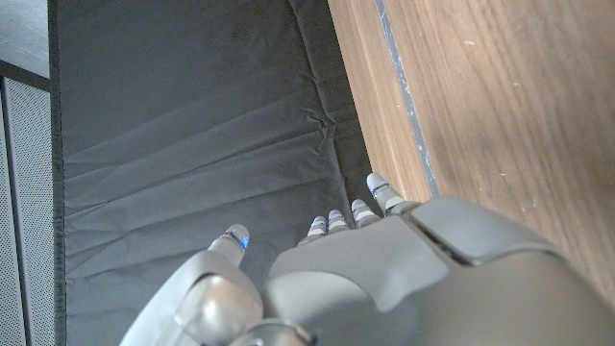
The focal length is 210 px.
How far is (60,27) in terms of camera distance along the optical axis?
70.1 centimetres

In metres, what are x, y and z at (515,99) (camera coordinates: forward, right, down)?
(0.121, 0.120, -0.041)

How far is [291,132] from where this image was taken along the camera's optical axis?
522 mm

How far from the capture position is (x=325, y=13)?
0.54 m

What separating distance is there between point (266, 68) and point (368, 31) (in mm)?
313

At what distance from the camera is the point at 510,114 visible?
12.5cm

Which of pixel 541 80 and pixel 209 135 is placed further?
pixel 209 135

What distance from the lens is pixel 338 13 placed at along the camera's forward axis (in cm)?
45.5

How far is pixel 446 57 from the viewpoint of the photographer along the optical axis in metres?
0.17

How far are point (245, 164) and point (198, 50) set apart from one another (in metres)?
0.34

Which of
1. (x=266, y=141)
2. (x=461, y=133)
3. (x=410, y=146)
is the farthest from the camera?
(x=266, y=141)

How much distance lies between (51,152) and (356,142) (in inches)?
34.71

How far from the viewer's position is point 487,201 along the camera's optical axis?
6.26 inches

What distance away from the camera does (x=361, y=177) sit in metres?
0.48

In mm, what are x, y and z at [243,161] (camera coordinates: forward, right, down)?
(534, -148, -38)

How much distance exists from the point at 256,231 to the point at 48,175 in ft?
2.13

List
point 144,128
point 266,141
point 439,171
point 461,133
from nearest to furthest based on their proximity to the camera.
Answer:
point 461,133 → point 439,171 → point 266,141 → point 144,128

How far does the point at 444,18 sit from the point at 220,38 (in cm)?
59.5

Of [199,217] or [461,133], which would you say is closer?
[461,133]

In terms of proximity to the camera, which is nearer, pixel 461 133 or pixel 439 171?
pixel 461 133

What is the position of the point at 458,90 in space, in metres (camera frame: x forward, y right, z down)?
(0.162, 0.118, -0.061)

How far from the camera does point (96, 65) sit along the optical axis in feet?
2.15

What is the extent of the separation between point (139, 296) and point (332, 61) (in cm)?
72.3
